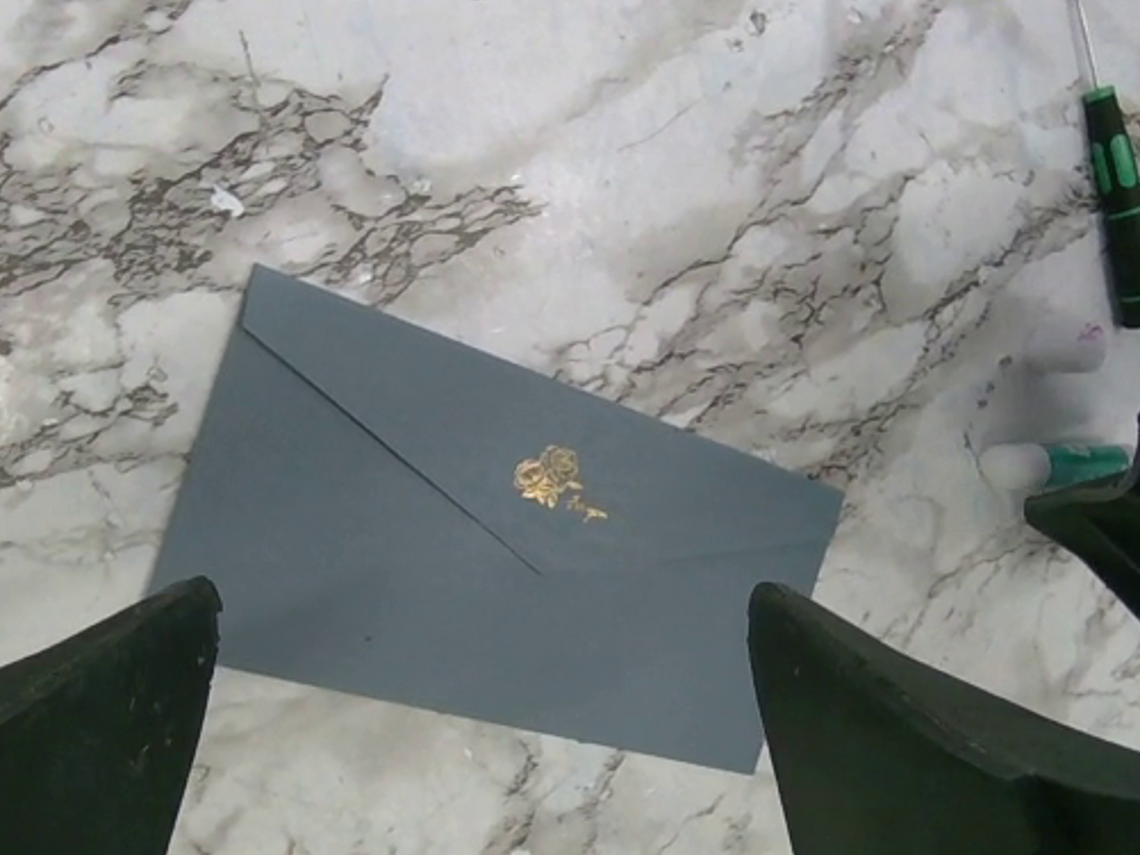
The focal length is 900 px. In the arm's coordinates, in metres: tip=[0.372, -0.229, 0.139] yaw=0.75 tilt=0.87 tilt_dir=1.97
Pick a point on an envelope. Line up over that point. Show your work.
Envelope: pixel (431, 526)
Going straight down, the gripper lands at: (338, 528)
Gap right in the picture ~ 0.028 m
Gap up in the picture ~ 0.000 m
Picture right, in the arm's axes = (cos(yaw), sin(yaw)) = (cos(0.75), sin(0.75)) = (0.732, 0.682)
Picture up, in the arm's axes = (-sin(yaw), cos(yaw)) = (-0.682, 0.732)
Move = gap right * picture right + gap up * picture up = 0.028 * (0.732, 0.682) + 0.000 * (-0.682, 0.732) = (0.020, 0.019) m
Goal = tip + move = (0.372, -0.229) + (0.020, 0.019) = (0.392, -0.210) m
Distance to move = sqrt(0.020**2 + 0.019**2) = 0.028 m
Already lined up (within 0.02 m)? 0.028 >= 0.02, so no
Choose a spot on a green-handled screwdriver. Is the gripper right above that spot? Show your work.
Green-handled screwdriver: pixel (1134, 253)
Going straight down, the gripper lands at: (338, 528)
Gap right in the picture ~ 0.323 m
Gap up in the picture ~ 0.101 m
Picture right, in the arm's axes = (cos(yaw), sin(yaw)) = (cos(0.75), sin(0.75)) = (0.732, 0.682)
Picture up, in the arm's axes = (-sin(yaw), cos(yaw)) = (-0.682, 0.732)
Move = gap right * picture right + gap up * picture up = 0.323 * (0.732, 0.682) + 0.101 * (-0.682, 0.732) = (0.168, 0.294) m
Goal = tip + move = (0.372, -0.229) + (0.168, 0.294) = (0.540, 0.065) m
Distance to move = sqrt(0.168**2 + 0.294**2) = 0.339 m
Lined up (within 0.02 m)? 0.339 >= 0.02, so no
